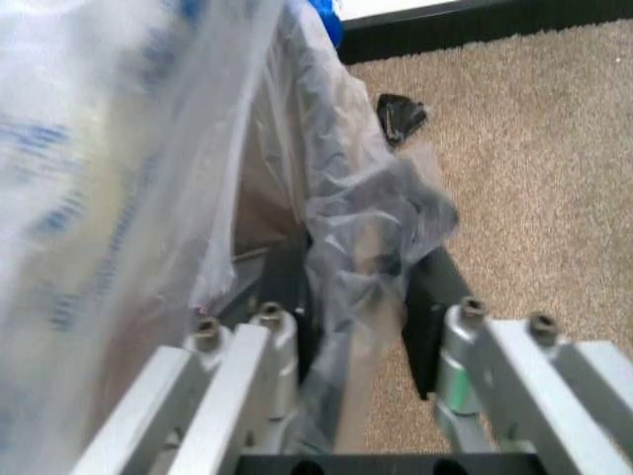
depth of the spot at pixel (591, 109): 0.371 m
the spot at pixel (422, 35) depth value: 0.396 m
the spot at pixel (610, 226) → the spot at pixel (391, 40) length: 0.287 m
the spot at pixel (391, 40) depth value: 0.399 m
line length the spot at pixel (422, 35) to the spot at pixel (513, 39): 0.120 m
